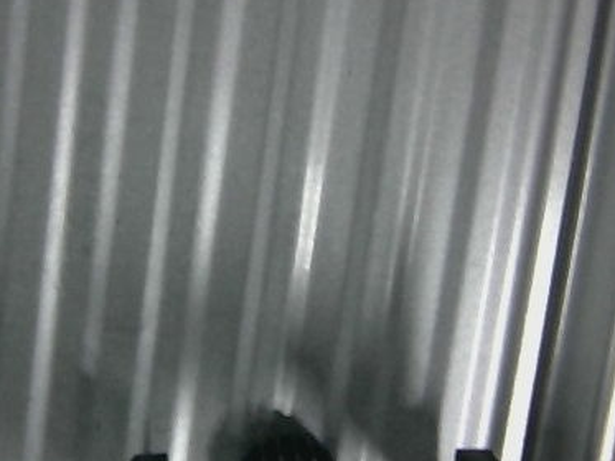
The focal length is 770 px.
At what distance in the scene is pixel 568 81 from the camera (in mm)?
160

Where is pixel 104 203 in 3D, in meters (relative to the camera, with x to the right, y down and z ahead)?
(-0.040, -0.005, 0.149)

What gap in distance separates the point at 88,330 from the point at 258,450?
0.138 feet

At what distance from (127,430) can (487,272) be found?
3.20 inches

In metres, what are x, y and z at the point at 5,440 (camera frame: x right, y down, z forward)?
(-0.061, 0.043, 0.153)

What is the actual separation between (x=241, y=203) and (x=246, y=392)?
0.129 ft

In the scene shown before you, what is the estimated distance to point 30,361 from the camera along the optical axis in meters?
0.15

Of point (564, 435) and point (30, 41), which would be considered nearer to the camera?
point (30, 41)

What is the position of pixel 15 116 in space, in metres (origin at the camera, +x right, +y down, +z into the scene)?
(-0.056, -0.022, 0.144)

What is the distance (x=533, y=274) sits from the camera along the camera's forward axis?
0.539ft

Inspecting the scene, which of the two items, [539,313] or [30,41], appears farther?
[539,313]

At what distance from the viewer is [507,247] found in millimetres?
163

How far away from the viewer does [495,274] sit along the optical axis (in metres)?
0.16

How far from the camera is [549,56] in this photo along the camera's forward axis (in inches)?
6.24

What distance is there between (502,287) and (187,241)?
0.07 m

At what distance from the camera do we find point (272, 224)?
0.15 m

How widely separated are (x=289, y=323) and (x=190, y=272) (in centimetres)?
2.3

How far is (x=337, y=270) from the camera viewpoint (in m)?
0.16

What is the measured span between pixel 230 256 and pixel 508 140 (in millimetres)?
62

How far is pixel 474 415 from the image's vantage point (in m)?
0.17
